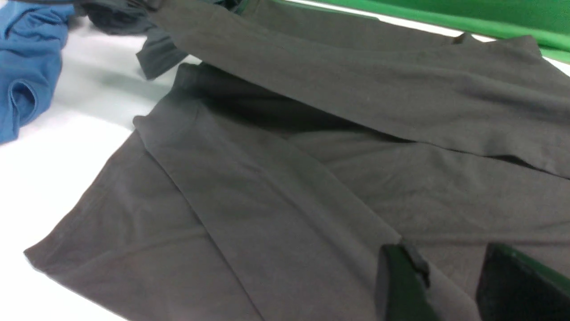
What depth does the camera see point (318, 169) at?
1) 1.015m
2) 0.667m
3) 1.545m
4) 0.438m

4

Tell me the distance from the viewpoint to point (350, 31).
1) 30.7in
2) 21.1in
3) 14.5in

2

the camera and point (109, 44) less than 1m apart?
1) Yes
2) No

1

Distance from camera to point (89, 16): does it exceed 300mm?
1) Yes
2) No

1

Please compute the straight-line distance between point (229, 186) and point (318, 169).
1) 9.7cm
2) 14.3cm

1

